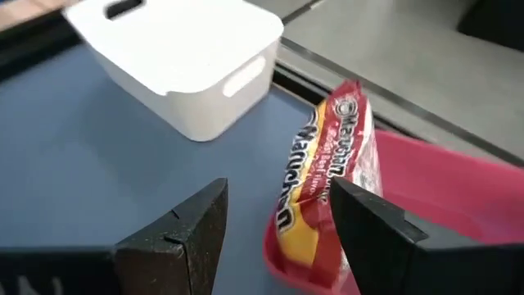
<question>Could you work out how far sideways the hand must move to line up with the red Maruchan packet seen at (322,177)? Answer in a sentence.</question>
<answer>The arm's lateral step to align the jaws with the red Maruchan packet seen at (322,177) is 26mm right.</answer>
